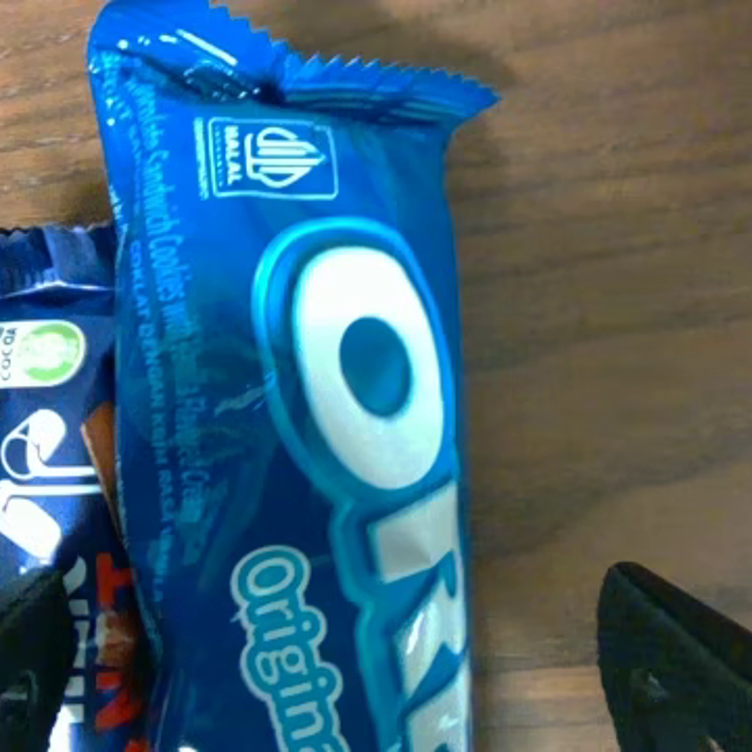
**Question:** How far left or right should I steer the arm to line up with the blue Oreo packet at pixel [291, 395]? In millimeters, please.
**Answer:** Left 4mm

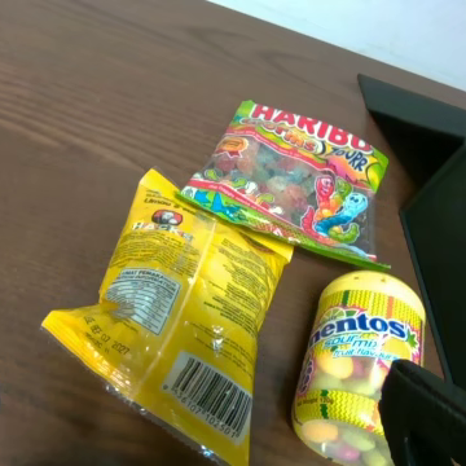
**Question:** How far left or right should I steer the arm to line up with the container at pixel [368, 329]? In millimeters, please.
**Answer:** Right 89mm

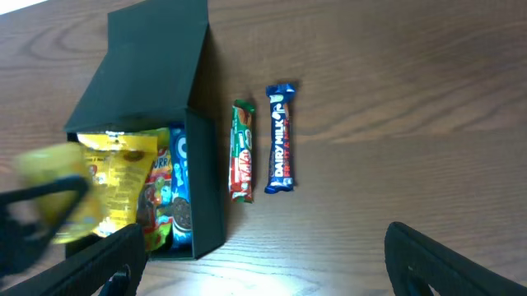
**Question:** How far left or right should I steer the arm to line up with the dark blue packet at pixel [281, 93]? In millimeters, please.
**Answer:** Right 25mm

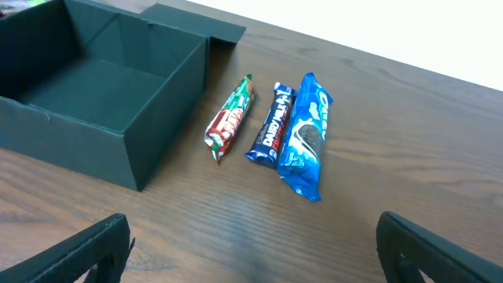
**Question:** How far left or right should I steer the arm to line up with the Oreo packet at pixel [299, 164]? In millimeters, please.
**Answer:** Right 48mm

